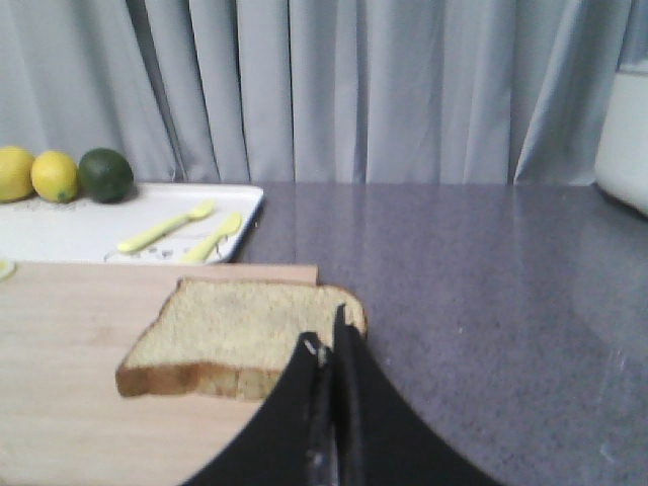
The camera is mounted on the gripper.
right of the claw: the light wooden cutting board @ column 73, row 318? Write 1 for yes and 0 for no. 0
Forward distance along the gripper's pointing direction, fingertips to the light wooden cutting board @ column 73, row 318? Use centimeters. 22.2 cm
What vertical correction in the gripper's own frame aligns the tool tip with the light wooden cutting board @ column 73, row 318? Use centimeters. 11.8 cm down
